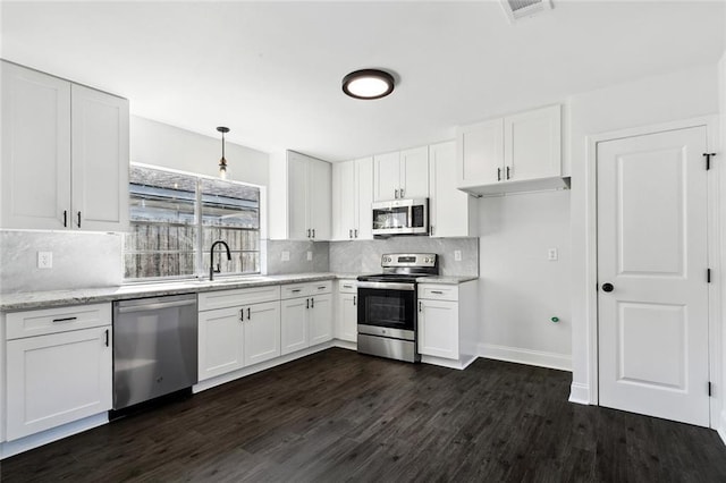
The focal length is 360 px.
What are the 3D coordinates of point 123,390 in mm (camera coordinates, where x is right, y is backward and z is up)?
(-1739, -2605, -1081)

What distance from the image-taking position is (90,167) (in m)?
2.68

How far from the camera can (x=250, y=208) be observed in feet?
14.7

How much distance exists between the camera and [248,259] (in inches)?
174

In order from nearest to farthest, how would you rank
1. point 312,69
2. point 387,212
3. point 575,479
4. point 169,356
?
point 575,479, point 312,69, point 169,356, point 387,212

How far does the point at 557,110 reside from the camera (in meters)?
3.02

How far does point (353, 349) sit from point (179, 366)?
6.74 ft

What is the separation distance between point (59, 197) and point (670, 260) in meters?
4.35

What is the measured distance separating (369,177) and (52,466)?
3.83 m

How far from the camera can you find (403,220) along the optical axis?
14.0ft

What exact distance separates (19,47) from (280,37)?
5.18ft

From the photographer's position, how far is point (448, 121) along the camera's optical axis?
3428mm

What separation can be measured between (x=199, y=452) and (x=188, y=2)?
8.24ft

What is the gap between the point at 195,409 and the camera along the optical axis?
2.80m

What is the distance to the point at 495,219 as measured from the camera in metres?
4.04

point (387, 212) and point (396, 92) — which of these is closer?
point (396, 92)

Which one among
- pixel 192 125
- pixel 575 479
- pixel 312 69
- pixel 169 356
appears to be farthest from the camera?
pixel 192 125

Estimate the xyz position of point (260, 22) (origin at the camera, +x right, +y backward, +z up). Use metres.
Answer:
(-0.55, -1.93, 1.18)

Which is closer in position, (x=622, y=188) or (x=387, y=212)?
(x=622, y=188)

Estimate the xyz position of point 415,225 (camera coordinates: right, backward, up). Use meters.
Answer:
(0.61, -4.18, 0.19)

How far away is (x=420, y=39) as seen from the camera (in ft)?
6.89

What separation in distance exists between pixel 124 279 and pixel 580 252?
3915 millimetres

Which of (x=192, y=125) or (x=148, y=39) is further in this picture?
(x=192, y=125)
